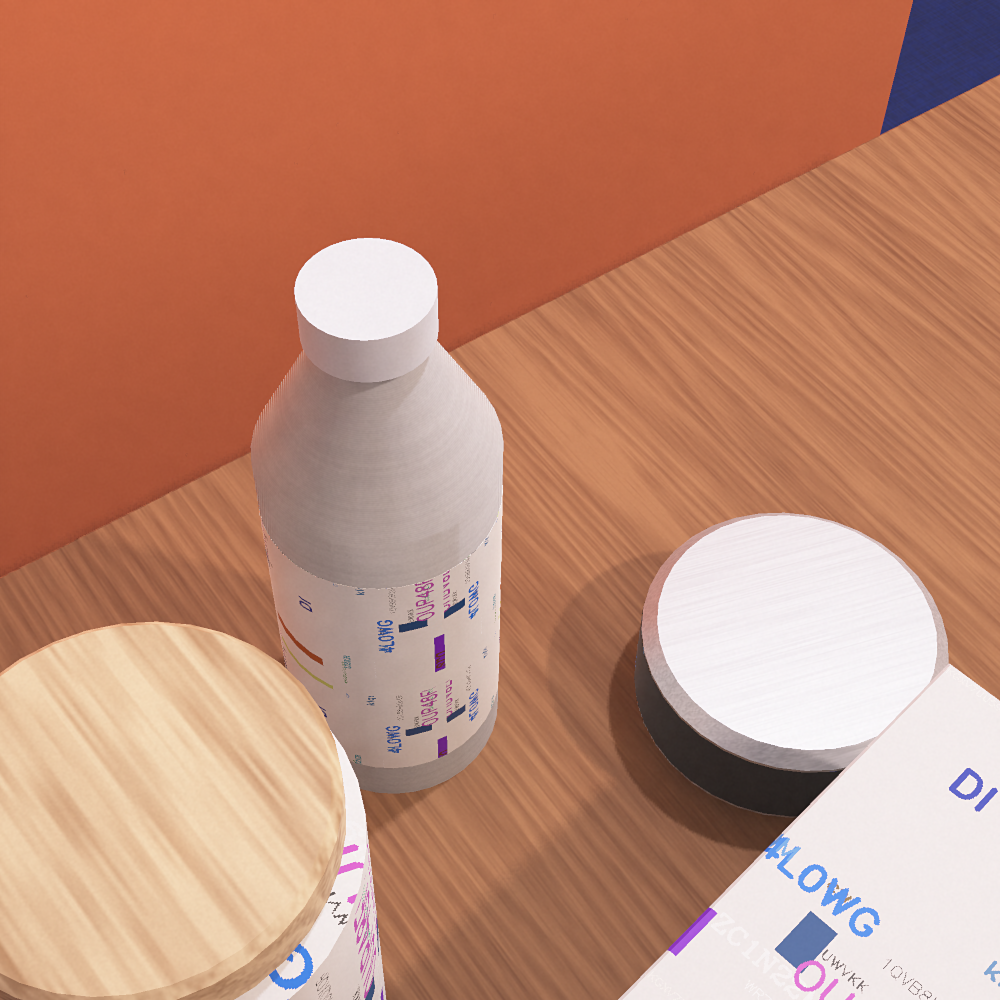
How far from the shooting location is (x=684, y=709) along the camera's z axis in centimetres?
44.9

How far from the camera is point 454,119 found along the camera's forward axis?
0.745 meters

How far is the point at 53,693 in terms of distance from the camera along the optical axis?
32.1 cm

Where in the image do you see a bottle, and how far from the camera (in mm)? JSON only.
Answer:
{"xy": [384, 520], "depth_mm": 372}

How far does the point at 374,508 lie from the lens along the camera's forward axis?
0.371 metres

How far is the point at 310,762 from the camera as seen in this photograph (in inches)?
12.30

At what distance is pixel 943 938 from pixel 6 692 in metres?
0.197

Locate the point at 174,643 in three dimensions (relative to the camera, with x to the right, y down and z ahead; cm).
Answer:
(-6.4, 2.8, 32.8)

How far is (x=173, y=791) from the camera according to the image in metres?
0.308

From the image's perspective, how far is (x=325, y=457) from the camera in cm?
36.7

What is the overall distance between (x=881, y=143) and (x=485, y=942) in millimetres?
353

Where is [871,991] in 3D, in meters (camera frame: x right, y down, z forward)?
(0.076, 0.101, 0.343)

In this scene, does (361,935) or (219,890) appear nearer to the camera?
(219,890)

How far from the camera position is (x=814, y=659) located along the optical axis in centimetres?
45.6

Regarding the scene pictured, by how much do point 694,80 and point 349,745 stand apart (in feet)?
1.597

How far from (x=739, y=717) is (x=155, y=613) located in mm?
179

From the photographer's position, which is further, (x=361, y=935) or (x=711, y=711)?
(x=711, y=711)
